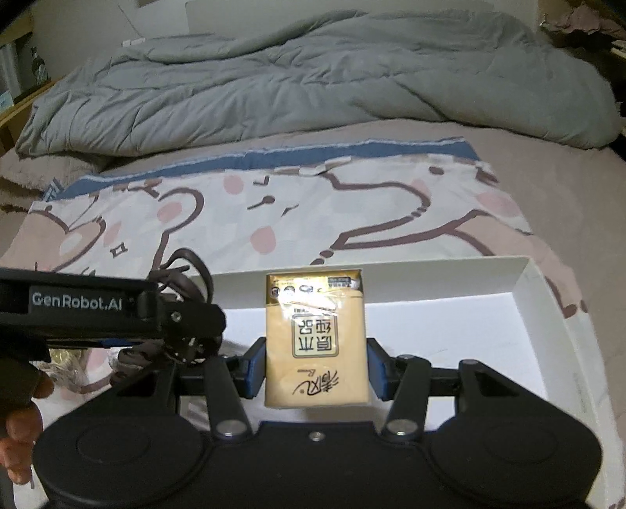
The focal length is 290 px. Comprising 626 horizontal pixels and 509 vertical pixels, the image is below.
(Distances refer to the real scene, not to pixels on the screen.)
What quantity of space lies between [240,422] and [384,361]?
0.062 metres

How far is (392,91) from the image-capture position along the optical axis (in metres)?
0.512

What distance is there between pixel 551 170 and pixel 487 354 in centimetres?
46.2

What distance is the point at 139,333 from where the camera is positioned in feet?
0.290

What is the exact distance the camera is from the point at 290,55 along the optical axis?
0.624 meters

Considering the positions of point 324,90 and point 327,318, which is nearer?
point 327,318

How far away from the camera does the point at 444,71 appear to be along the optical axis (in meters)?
0.499

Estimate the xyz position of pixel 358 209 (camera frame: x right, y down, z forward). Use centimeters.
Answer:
(4.7, -7.6, 34.5)

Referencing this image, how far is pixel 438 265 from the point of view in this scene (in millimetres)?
230

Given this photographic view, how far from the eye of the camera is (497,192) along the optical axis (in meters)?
0.341

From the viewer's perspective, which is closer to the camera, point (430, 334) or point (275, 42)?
point (430, 334)

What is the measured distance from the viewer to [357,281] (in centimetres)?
13.6

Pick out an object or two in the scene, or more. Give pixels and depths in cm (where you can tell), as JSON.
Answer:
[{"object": "yellow tissue pack", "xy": [316, 341], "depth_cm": 12.6}, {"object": "hangers", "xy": [184, 274]}]

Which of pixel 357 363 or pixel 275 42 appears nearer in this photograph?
pixel 357 363

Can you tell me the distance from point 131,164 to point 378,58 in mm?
622

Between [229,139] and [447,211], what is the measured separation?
46.1 centimetres

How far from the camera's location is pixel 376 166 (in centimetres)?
39.4

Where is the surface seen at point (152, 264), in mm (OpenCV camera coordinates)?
(-205, -10, 315)
